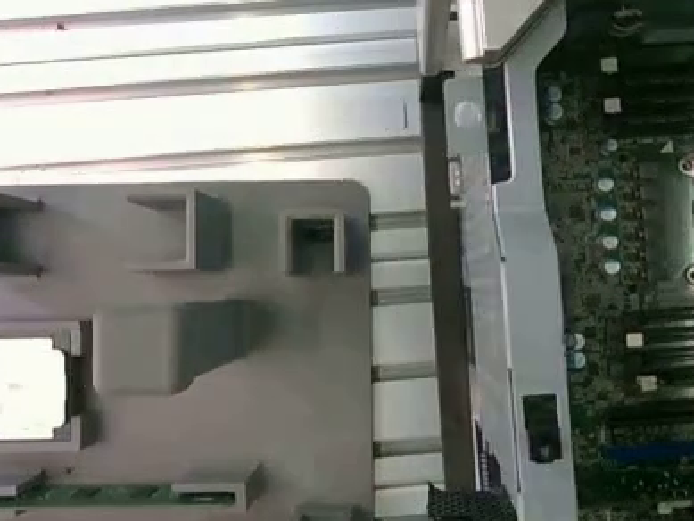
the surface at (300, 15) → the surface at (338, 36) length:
2.3 cm
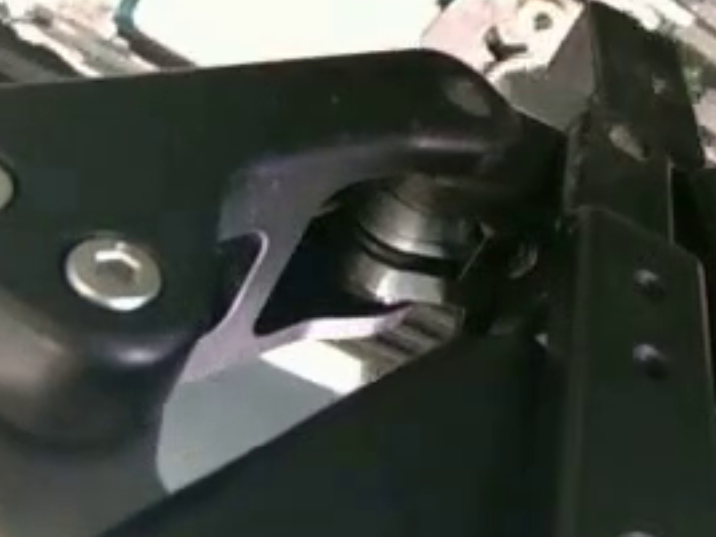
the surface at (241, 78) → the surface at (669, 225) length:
4.6 cm
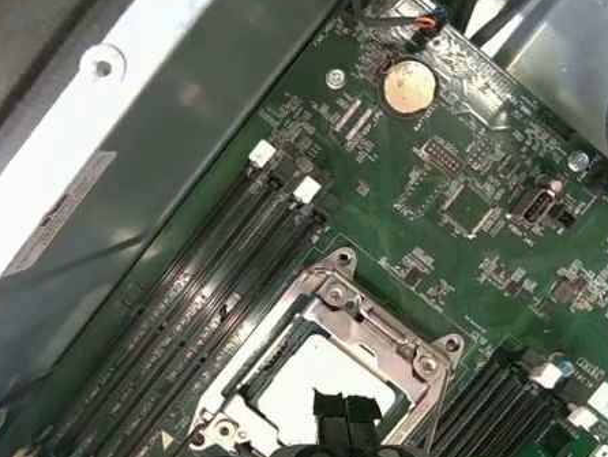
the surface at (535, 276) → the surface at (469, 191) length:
4.4 cm
